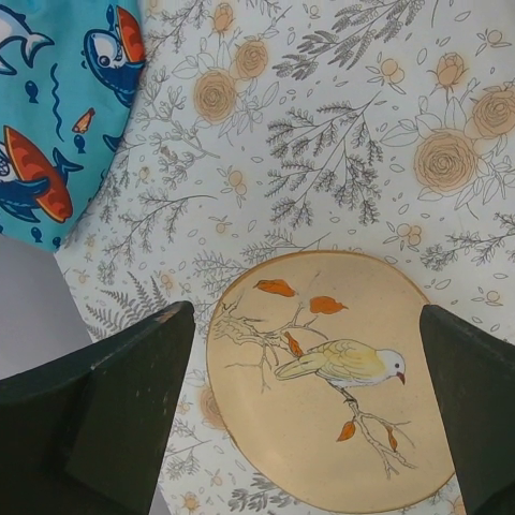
In the comparison of the shark-patterned blue cloth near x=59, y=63 and the tan bird plate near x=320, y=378, the gripper's nearest is the tan bird plate.
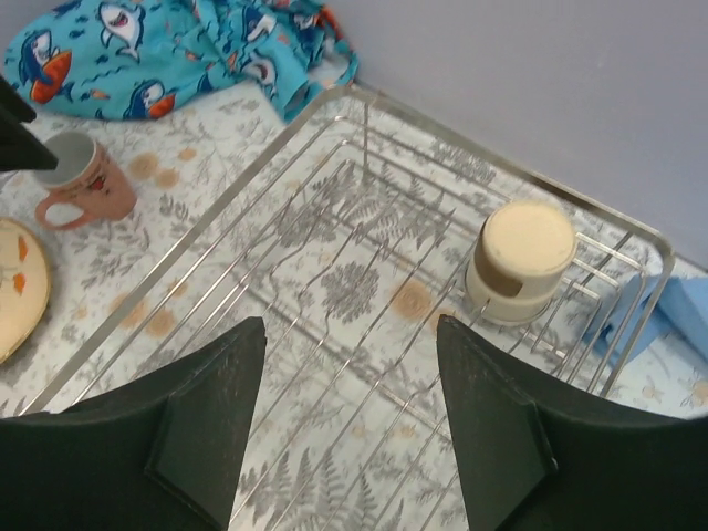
In the comparison of the pink mug and the plain light-blue cloth near x=679, y=312, the gripper's nearest is the plain light-blue cloth.
